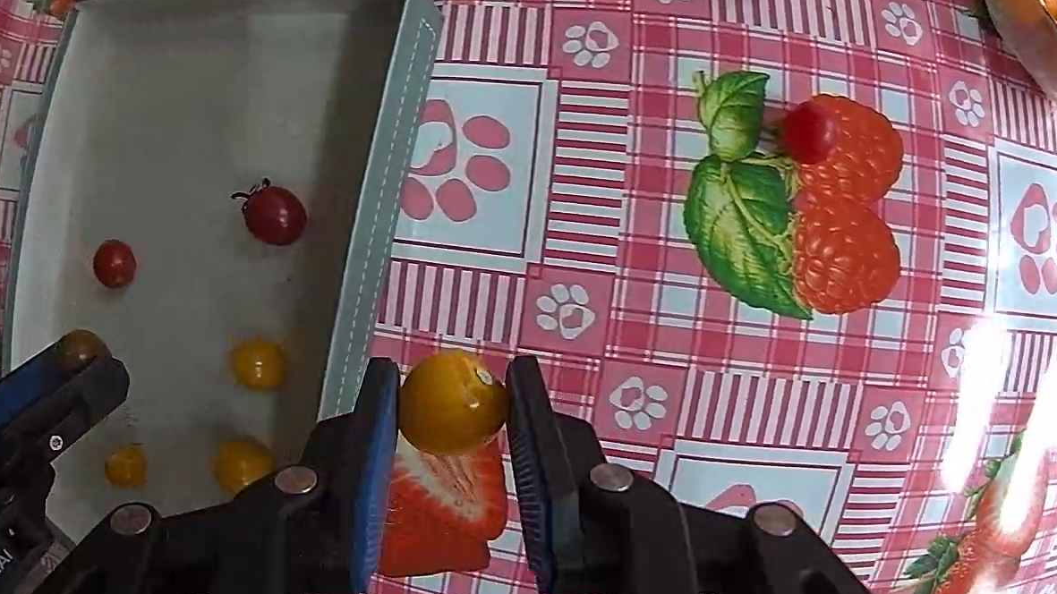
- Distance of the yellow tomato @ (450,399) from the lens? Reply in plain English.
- Along the camera's viewing axis, the yellow tomato @ (450,399) is 0.110 m out.
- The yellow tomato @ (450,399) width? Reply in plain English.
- Side to side, the width of the yellow tomato @ (450,399) is about 0.023 m.
